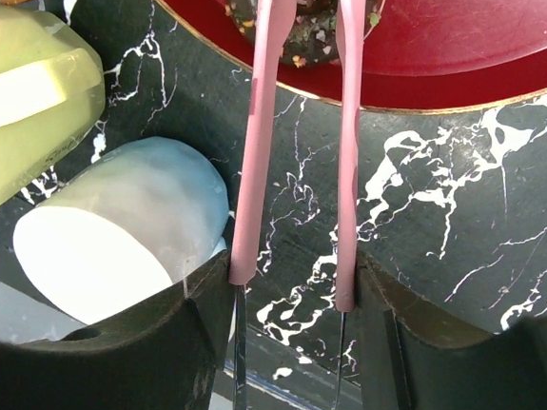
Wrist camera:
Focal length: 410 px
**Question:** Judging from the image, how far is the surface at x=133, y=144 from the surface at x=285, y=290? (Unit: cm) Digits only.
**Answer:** 15.0

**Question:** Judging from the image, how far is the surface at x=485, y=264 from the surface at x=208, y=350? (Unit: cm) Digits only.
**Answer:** 21.0

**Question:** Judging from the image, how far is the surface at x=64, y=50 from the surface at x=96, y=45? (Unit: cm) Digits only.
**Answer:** 3.6

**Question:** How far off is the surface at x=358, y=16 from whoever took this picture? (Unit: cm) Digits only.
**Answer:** 12.4

